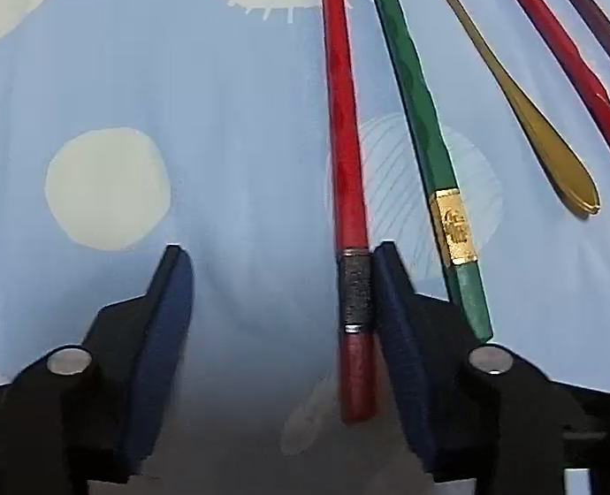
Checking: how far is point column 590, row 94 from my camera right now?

0.149 m

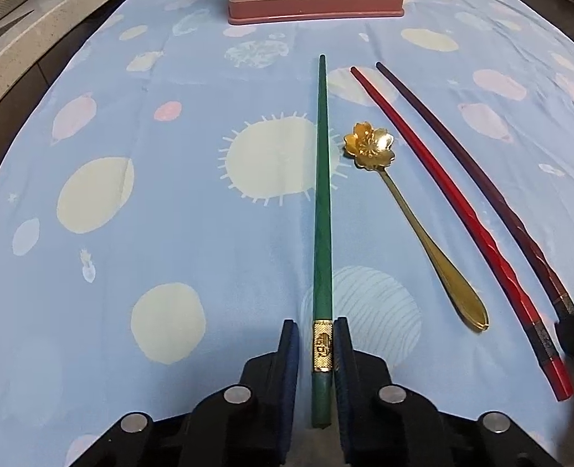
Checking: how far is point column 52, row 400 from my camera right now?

0.111 m

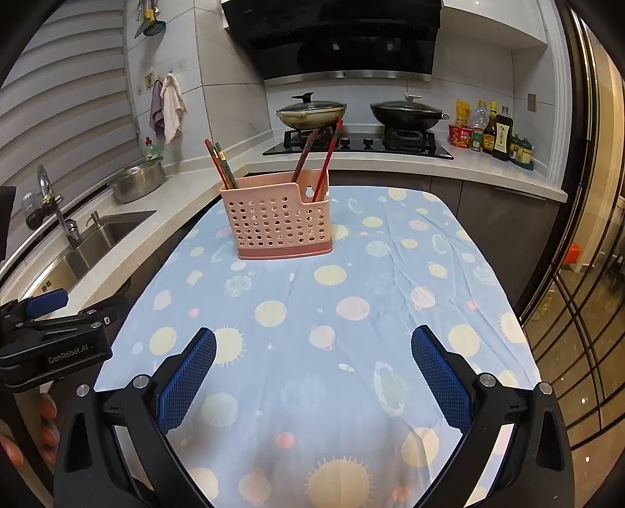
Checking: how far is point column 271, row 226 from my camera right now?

0.411 m

